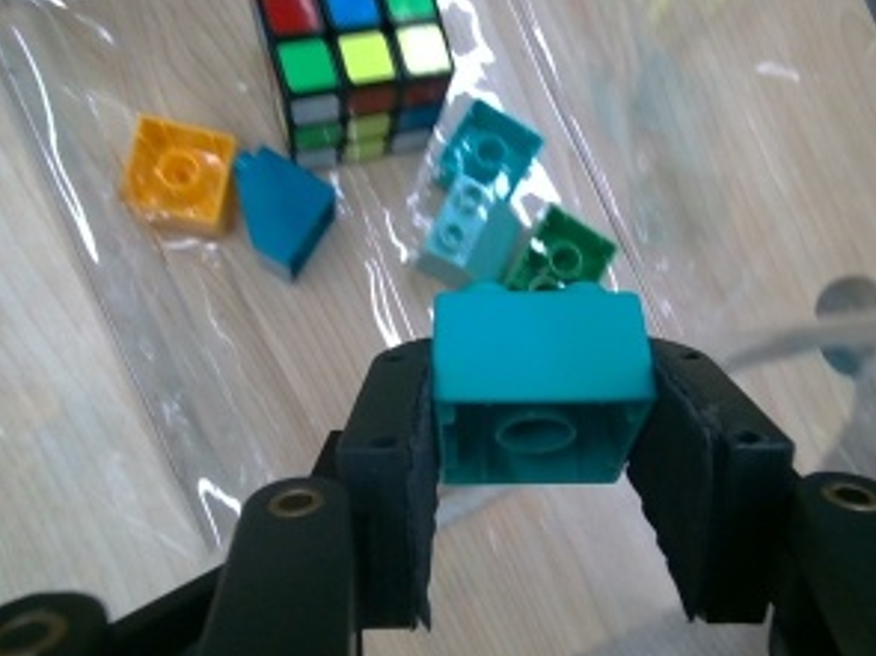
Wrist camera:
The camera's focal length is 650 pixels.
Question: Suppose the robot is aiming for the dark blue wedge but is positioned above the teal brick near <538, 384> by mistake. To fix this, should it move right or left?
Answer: left

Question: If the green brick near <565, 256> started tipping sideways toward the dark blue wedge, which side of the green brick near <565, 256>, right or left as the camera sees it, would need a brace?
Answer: left

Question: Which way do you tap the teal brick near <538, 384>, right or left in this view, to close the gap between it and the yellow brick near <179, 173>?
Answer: left

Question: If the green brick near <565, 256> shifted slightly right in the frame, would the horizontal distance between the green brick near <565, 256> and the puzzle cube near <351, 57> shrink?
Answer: no

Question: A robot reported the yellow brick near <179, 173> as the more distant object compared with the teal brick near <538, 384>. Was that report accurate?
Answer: yes

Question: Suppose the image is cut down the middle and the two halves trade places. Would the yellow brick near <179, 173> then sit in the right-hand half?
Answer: yes

